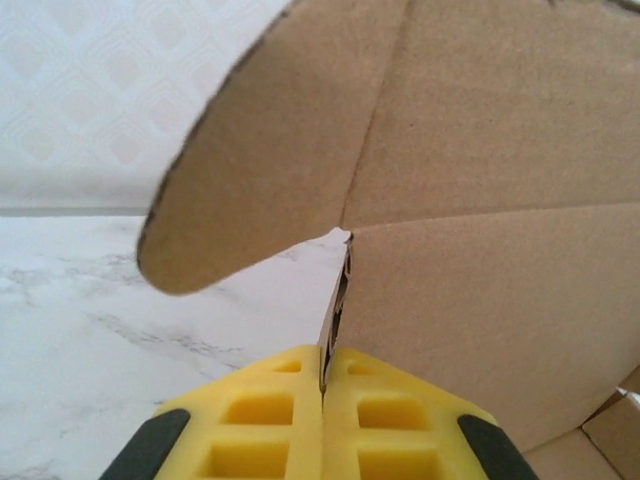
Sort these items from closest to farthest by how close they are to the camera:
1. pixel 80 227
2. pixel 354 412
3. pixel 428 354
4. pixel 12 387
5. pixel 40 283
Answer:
pixel 354 412, pixel 428 354, pixel 12 387, pixel 40 283, pixel 80 227

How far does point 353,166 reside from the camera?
0.234 feet

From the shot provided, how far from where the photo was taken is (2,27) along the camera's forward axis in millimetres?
274

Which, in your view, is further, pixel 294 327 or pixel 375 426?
pixel 294 327

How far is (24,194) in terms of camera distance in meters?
0.35

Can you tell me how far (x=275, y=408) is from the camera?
71mm

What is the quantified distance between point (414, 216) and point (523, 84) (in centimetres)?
3.2

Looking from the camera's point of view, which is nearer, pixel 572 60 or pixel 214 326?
pixel 572 60

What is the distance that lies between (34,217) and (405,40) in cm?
37.6

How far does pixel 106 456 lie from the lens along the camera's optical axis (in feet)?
0.74

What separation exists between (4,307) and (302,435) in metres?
0.30

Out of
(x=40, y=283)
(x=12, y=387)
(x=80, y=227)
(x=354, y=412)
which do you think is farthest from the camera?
(x=80, y=227)

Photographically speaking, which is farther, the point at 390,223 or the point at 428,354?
the point at 428,354

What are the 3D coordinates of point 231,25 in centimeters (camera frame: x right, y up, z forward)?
(-6.9, 16.6, 31.8)

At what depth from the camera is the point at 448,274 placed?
105 mm

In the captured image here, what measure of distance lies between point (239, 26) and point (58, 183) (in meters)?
0.21

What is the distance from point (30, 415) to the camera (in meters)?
0.23

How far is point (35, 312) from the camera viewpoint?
0.912 feet

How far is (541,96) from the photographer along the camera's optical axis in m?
0.08

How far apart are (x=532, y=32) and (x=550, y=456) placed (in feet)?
1.03

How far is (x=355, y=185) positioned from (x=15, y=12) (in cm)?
31.8

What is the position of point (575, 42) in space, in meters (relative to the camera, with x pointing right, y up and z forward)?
(0.048, 0.037, 0.077)

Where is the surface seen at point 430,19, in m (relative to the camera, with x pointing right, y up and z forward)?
(0.016, 0.033, 0.061)
